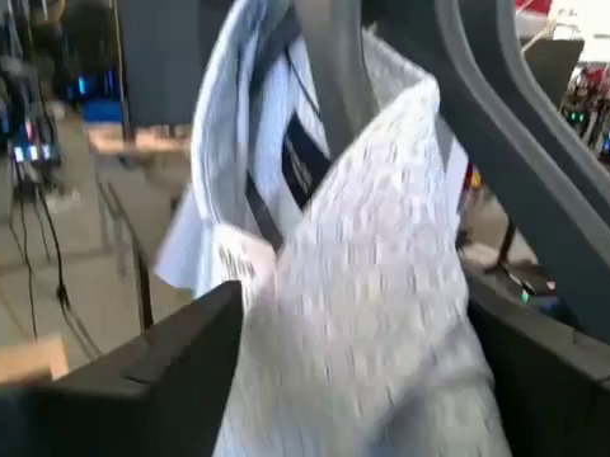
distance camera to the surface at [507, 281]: 178.6 cm
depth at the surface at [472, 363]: 7.9 cm
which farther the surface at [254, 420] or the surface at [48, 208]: the surface at [48, 208]
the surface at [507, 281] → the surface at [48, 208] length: 301.9 cm
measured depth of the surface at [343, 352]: 8.8 cm
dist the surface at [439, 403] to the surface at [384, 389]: 1.1 cm
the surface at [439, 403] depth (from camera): 7.8 cm
